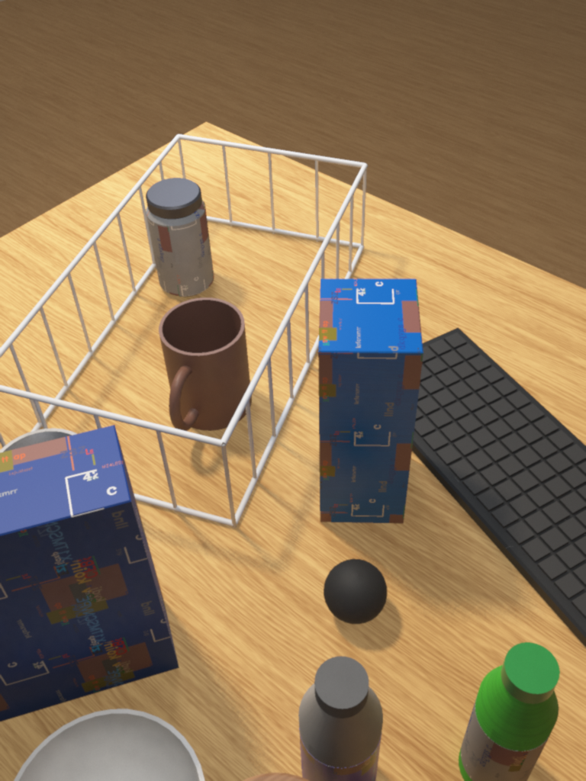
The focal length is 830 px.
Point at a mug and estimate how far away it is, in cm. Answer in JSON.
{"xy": [206, 372], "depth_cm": 72.9}
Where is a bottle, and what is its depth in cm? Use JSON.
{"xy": [511, 716], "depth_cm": 47.3}
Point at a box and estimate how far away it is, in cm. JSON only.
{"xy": [367, 396], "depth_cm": 59.4}
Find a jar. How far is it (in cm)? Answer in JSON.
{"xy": [179, 236], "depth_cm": 85.5}
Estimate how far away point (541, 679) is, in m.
0.46
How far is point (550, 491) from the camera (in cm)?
70.7
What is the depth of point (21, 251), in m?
0.99
